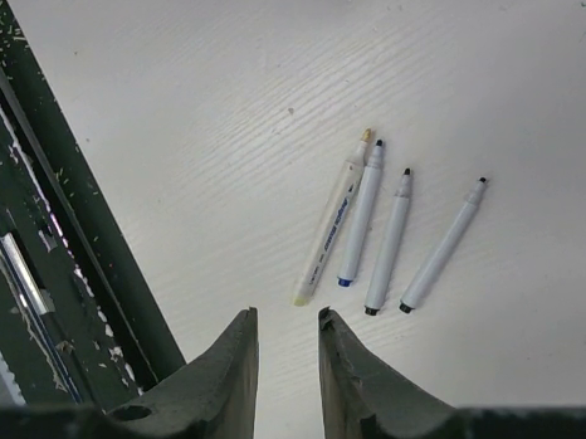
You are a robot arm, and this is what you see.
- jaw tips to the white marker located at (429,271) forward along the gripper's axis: 8.8 cm
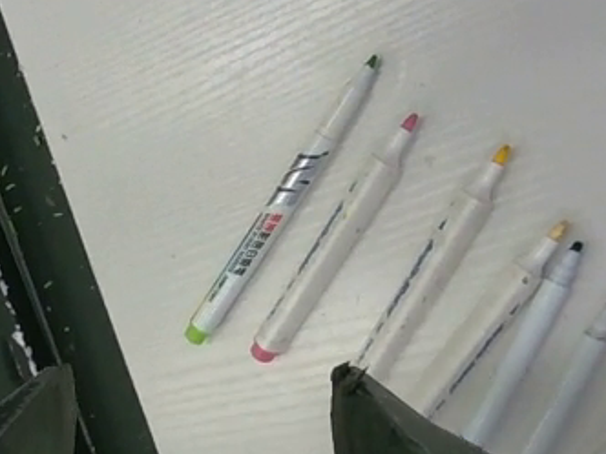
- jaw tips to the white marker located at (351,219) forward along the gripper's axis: 10.6 cm
